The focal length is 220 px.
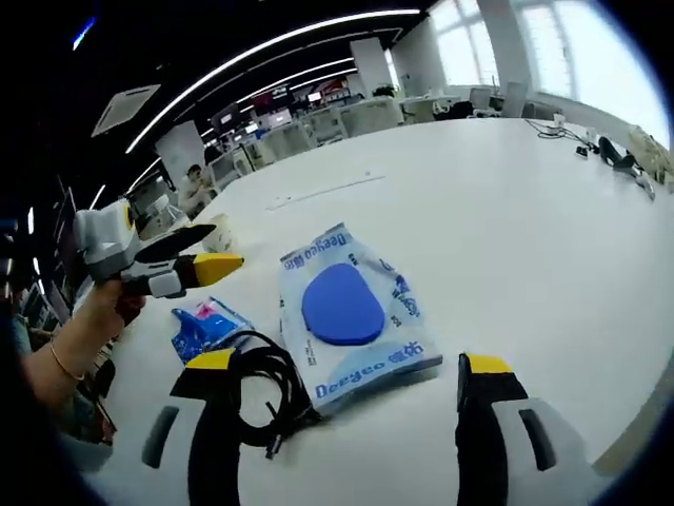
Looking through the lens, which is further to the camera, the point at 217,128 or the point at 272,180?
the point at 217,128

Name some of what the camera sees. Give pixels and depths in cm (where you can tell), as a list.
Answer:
- table [527, 222]: 23.6 cm
- black cable [258, 385]

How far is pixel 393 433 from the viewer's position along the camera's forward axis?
0.124m

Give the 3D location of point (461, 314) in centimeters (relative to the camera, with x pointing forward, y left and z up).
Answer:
(18.2, -10.7, -5.3)

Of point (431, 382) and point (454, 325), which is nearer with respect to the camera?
point (431, 382)

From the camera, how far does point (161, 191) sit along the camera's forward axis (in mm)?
3808

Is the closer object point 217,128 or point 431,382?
point 431,382

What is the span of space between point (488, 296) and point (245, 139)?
382.9cm

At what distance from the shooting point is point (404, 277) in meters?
0.237

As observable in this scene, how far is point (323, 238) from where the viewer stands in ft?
0.958

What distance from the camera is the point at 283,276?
276 millimetres

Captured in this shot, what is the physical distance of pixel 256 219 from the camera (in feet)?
1.614

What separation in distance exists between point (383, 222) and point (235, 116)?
3.555 metres

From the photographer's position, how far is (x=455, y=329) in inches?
6.85

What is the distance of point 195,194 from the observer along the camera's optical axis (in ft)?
8.604

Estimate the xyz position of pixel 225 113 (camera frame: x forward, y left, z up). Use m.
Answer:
(2.545, 1.873, 2.241)

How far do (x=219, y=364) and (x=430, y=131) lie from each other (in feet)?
2.984

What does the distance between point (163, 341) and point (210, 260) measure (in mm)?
255
